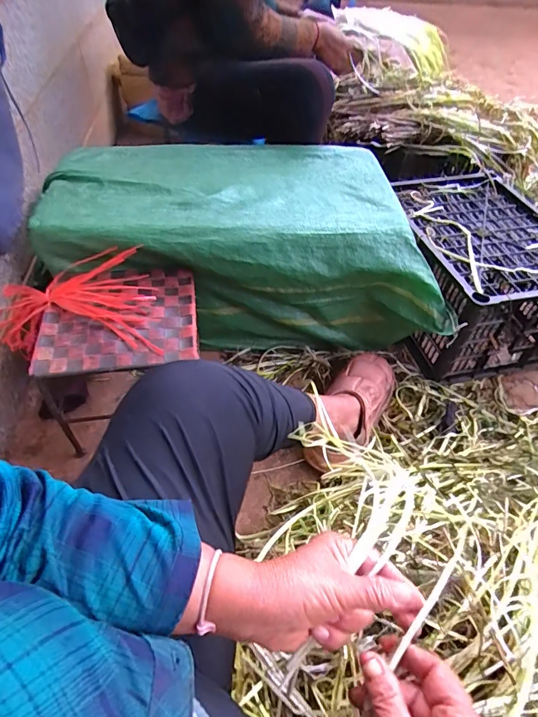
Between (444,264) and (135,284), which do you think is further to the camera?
(444,264)

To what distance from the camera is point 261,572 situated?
305mm

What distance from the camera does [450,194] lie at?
3.218 ft

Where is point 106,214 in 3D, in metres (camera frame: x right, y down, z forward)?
(-0.281, -0.250, 0.712)

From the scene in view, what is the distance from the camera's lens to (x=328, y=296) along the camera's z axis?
0.772 m

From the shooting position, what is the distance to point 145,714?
0.219 m

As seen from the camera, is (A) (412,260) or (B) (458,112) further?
(B) (458,112)

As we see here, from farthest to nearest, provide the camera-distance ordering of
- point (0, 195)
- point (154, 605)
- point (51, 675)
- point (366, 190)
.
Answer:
point (366, 190) → point (0, 195) → point (154, 605) → point (51, 675)

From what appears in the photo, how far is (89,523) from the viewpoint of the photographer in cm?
29.8

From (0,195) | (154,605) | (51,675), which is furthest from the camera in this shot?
(0,195)

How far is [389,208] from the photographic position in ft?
2.433

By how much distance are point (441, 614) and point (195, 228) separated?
0.633 metres

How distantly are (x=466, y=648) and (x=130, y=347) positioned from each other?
0.553 m

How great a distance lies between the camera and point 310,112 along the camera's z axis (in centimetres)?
88.2

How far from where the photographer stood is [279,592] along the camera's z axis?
0.960ft

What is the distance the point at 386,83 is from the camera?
154.4 cm

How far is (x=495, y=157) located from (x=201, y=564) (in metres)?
1.219

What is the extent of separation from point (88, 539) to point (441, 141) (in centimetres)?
114.5

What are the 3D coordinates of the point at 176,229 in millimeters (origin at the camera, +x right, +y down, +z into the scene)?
(-152, -213, 677)

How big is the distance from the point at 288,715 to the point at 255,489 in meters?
0.323

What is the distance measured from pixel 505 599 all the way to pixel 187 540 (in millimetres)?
365

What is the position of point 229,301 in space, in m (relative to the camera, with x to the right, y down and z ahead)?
(-0.077, -0.111, 0.806)

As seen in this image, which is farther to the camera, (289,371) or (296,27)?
(296,27)
